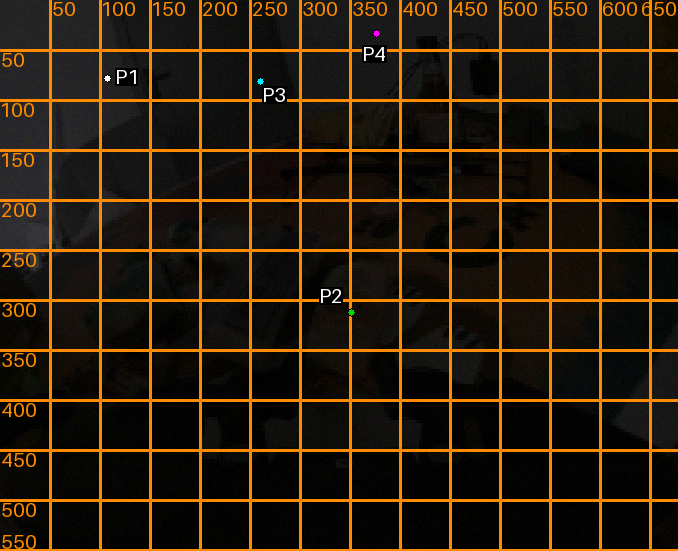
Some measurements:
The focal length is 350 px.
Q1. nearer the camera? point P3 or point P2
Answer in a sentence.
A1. Point P2 is the nearer one.

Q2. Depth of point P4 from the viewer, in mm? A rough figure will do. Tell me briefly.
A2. 886 mm.

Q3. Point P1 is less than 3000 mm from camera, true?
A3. Yes

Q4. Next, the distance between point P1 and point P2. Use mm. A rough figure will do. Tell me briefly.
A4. Looks like 2067 mm.

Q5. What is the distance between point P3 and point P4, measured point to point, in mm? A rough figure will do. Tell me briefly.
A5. Approximately 1103 mm.

